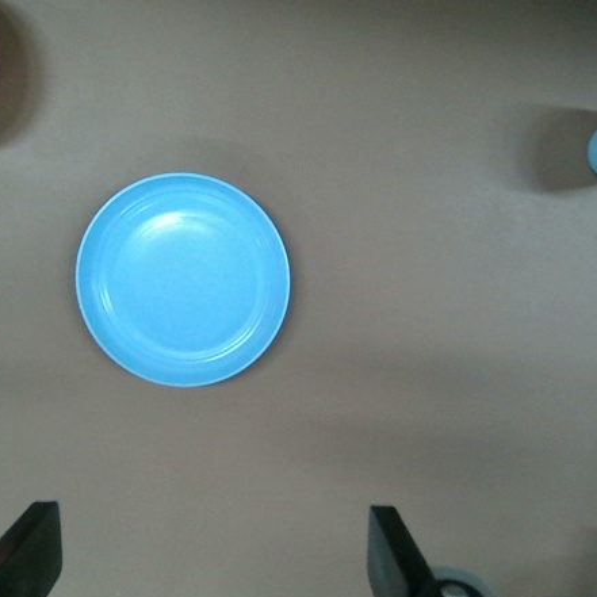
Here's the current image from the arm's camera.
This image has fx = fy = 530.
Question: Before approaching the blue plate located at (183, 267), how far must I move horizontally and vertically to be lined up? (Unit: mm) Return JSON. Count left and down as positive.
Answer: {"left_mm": 53, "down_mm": -77}

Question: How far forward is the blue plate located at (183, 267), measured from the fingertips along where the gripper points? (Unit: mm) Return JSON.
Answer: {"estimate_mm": 347}

